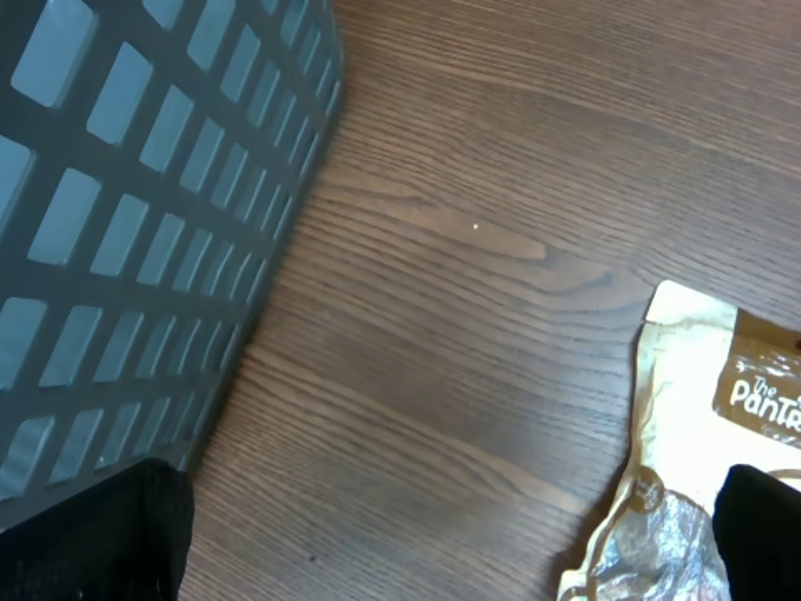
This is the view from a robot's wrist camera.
### Determine the lateral and vertical displacement of the end effector required to align it with the grey lattice basket near column 124, row 119 in the gripper's own frame.
A) left 3.6 inches and down 2.0 inches B) right 3.6 inches and down 2.0 inches C) left 3.6 inches and up 2.0 inches D) right 3.6 inches and up 2.0 inches
C

### Is the snack bag near column 783, row 401 further left than the gripper is?
A) No B) Yes
A

### gripper pushed 7 inches where it points... still short of the grey lattice basket near column 124, row 119?
A) No B) Yes
A

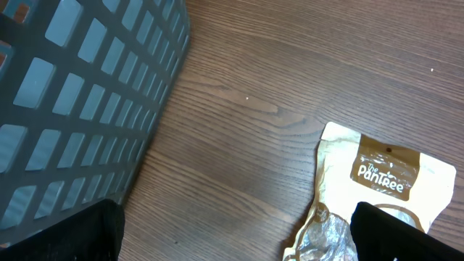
### Determine the lateral and vertical displacement of the end effector required to align it with the grey lattice basket near column 92, row 51 in the gripper's own frame.
A) left 3.6 inches and down 2.0 inches B) right 3.6 inches and up 2.0 inches C) right 3.6 inches and down 2.0 inches D) left 3.6 inches and up 2.0 inches
D

### Is the snack bag near column 374, row 172 further left than the gripper is?
A) No B) Yes
A

### gripper pushed 7 inches where it points... still short of the grey lattice basket near column 92, row 51?
A) No B) Yes
A

